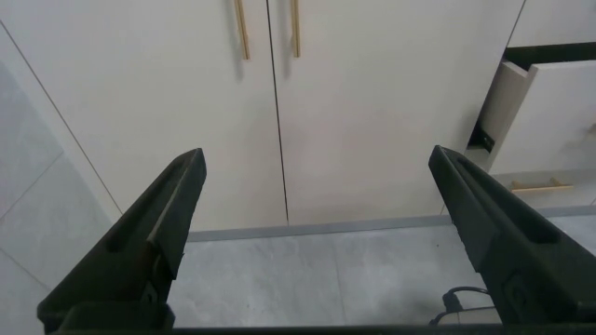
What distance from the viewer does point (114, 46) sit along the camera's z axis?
49.8cm

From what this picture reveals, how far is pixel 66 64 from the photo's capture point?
512 mm

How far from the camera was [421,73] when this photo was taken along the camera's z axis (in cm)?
55.8

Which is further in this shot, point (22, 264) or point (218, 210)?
point (218, 210)

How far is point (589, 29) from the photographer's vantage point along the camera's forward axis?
52.6cm

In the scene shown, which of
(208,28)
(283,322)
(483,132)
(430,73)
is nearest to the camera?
(208,28)

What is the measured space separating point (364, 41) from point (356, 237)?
57.4 centimetres

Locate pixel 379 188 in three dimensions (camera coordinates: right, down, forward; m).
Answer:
(0.205, 0.036, 0.744)

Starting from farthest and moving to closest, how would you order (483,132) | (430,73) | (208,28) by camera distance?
1. (483,132)
2. (430,73)
3. (208,28)

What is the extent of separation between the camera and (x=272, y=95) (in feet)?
1.874

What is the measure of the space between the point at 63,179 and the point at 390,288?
2.590 ft

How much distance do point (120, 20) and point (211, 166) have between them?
12.23 inches

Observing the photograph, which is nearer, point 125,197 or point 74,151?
point 74,151

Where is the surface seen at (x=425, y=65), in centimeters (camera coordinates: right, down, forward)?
(23.6, -19.6, 54.7)

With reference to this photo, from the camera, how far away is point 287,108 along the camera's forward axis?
1.936 feet

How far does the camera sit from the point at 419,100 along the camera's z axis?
0.593 meters

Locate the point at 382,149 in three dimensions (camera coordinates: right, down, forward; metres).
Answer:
(0.190, -0.053, 0.667)

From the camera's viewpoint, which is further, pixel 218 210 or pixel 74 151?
pixel 218 210

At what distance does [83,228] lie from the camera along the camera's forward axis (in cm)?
66.6

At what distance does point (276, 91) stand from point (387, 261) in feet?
1.842

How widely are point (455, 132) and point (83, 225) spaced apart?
2.738 feet

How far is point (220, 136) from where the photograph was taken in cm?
62.2

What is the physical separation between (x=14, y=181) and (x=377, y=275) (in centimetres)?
80.0
